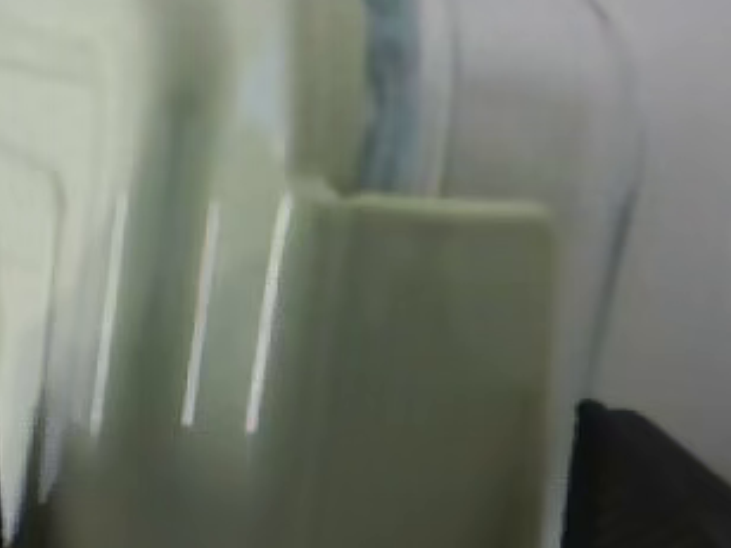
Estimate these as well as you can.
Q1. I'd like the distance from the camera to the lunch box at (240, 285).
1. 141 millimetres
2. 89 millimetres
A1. 2.

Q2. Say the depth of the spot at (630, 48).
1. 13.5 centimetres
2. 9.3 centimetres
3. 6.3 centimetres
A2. 1.

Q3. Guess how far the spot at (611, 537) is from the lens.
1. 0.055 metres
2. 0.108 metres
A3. 2.

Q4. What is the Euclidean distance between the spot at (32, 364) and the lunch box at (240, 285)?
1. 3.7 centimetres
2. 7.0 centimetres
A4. 1.

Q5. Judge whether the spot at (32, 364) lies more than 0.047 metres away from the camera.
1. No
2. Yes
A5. 2.

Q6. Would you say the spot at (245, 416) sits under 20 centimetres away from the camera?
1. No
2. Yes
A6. 2.

